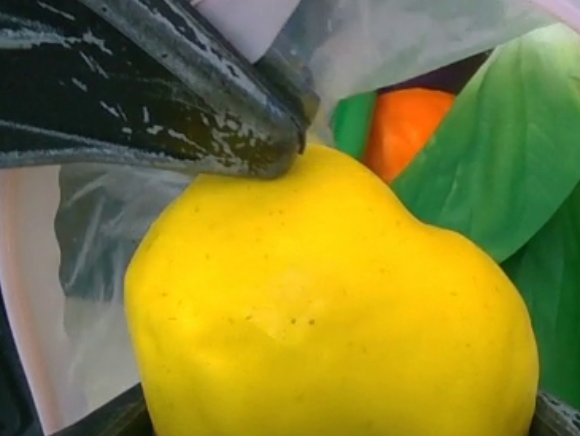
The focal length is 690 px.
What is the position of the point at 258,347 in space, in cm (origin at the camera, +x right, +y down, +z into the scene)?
(-0.4, 1.8, 9.5)

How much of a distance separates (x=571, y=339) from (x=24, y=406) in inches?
14.23

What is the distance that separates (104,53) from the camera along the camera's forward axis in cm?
8.5

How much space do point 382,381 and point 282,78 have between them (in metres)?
0.045

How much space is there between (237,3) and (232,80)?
11mm

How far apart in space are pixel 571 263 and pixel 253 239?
0.120 m

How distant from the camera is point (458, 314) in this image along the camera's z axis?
0.098m

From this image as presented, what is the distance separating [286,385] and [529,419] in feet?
0.144

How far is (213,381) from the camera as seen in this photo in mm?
96

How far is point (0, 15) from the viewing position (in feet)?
0.264

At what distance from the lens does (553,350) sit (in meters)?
0.188

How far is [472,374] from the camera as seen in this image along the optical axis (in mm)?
97

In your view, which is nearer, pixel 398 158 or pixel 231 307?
pixel 231 307

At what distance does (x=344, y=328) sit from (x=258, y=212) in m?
0.022

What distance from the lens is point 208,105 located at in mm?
92

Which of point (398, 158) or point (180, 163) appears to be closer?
point (180, 163)

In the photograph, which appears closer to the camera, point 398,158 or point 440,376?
point 440,376

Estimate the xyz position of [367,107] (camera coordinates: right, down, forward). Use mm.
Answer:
(32, -44, 273)

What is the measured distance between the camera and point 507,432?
0.101 meters

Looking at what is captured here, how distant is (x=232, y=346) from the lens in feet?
0.313

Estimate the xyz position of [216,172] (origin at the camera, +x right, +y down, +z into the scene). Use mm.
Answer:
(-11, -7, 103)
